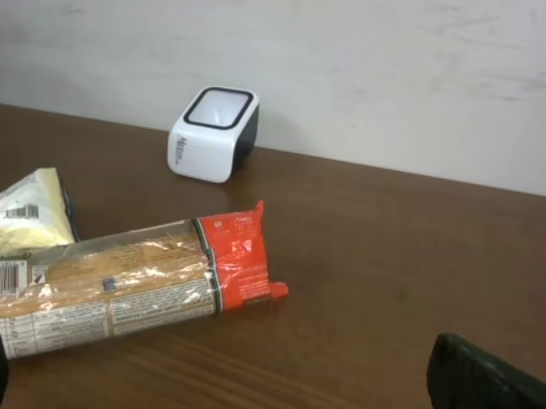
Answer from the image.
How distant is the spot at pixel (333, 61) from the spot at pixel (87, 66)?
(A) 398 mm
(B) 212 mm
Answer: (A) 398 mm
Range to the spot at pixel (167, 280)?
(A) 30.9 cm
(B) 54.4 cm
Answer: (A) 30.9 cm
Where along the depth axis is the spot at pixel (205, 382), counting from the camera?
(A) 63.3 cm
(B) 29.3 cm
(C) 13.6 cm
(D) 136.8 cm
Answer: (B) 29.3 cm
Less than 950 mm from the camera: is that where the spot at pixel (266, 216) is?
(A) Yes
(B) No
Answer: (A) Yes
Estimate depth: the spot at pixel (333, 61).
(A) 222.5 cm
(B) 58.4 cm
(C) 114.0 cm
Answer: (B) 58.4 cm
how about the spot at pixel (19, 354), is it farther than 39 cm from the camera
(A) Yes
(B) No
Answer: (B) No
